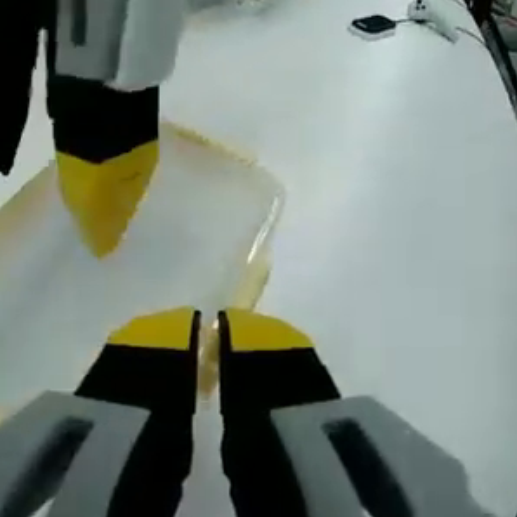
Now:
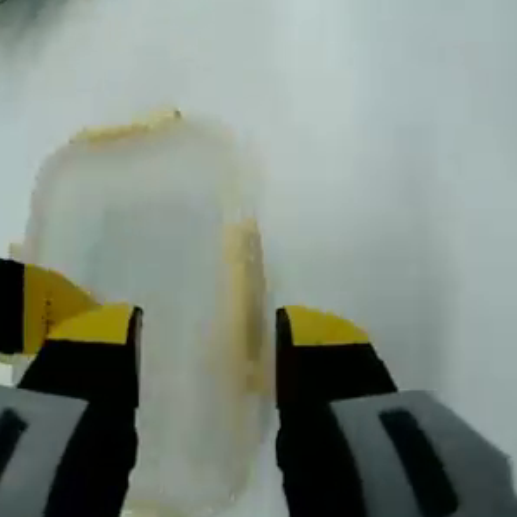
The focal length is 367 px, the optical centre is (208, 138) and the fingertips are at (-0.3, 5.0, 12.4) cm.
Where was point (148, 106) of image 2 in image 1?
[232, 141]
